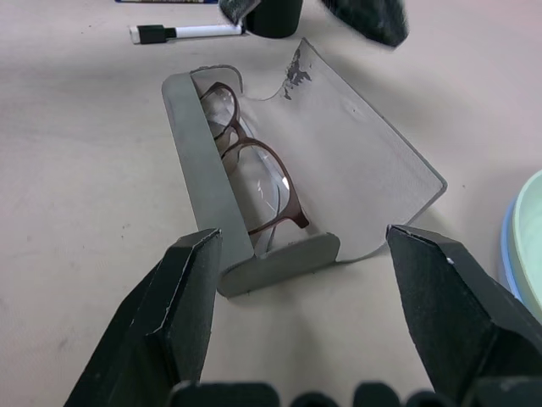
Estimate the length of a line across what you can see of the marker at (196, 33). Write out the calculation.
Real span: about 10.1 cm
Endpoints: (130, 34), (242, 33)
Span in pixels = sqrt((242 - 130)^2 + (34 - 33)^2) = 112 px
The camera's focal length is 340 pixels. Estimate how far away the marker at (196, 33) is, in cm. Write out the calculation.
Distance = focal length * real span / span in pixels = 340 * 10.1 / 112 = 30.7 cm
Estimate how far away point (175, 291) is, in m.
0.068
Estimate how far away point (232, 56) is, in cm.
29.3
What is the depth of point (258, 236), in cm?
16.9
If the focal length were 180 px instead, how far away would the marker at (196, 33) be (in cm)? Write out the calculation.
Distance = focal length * real span / span in pixels = 180 * 10.1 / 112 = 16.2 cm
